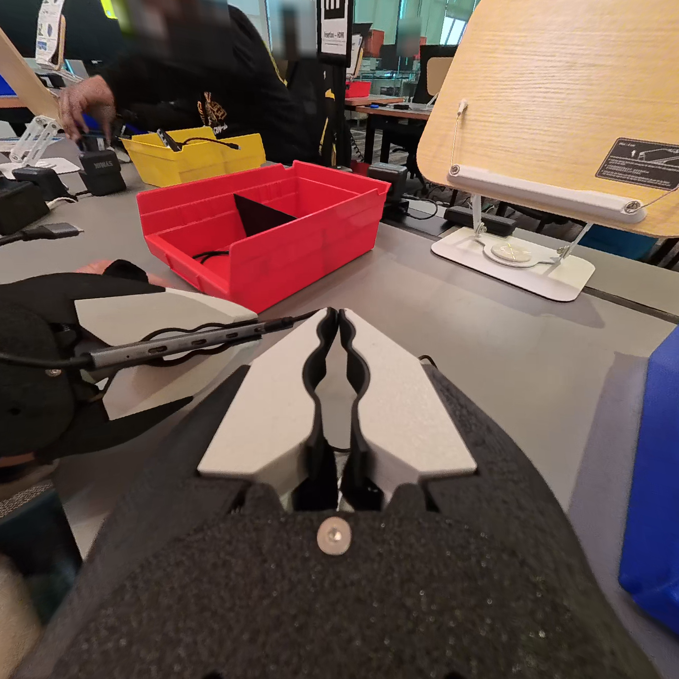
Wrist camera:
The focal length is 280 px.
Input: What distance is the point at (x=248, y=221) from the camera at, in centimeters?
Output: 47.2 centimetres
Input: Estimate depth: the point at (x=196, y=429). Report lengths in centimeters.
Output: 7.3 centimetres
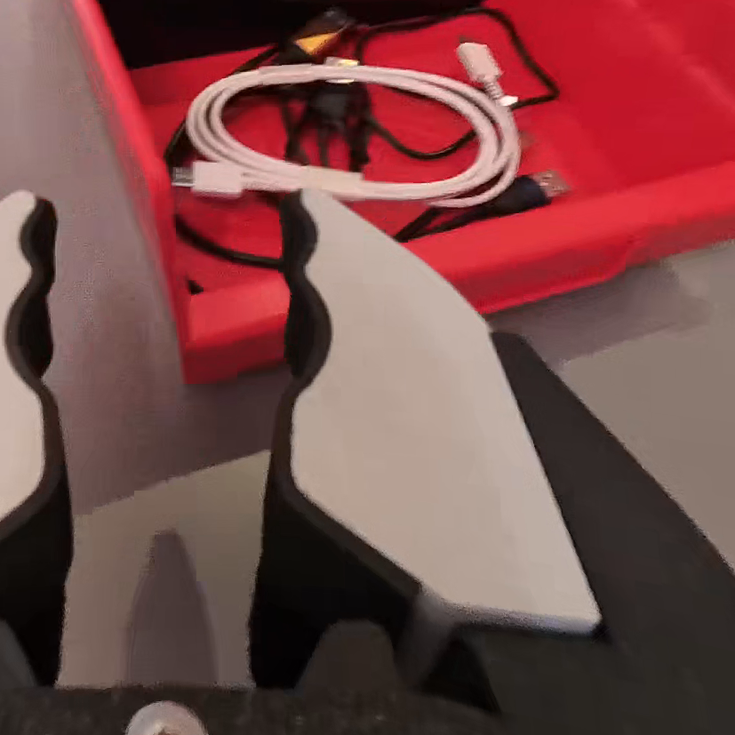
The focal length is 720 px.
Input: What distance is the point at (x=208, y=479) from the camera at, in centimeters?
Output: 21.6 centimetres
Input: Estimate depth: the point at (x=318, y=578). Report lengths in centimeters.
Output: 7.6 centimetres
